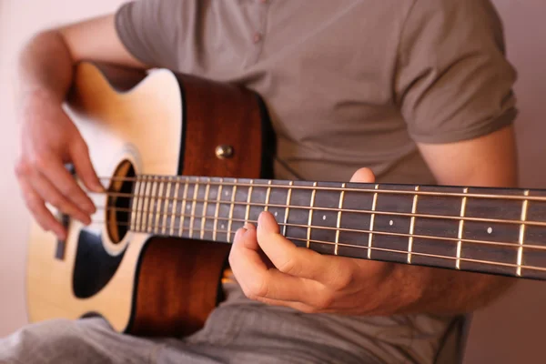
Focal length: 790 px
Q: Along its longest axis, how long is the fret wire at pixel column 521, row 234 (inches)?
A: Around 1.9 inches
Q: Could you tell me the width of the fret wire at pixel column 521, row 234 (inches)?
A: Around 0.1 inches
